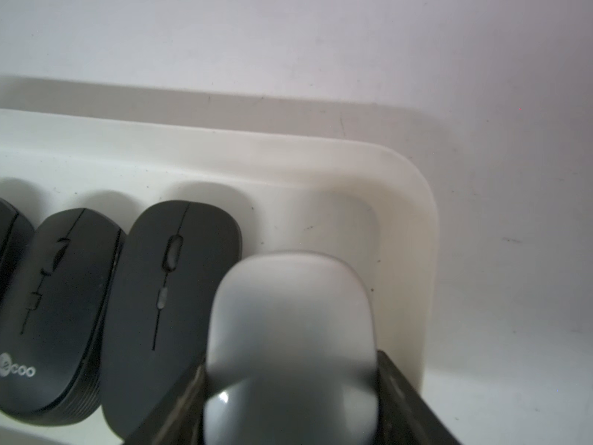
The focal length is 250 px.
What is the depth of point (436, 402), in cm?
11.9
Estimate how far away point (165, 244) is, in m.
0.12
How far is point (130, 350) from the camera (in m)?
0.11
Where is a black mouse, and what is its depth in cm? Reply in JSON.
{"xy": [42, 363], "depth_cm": 11.0}
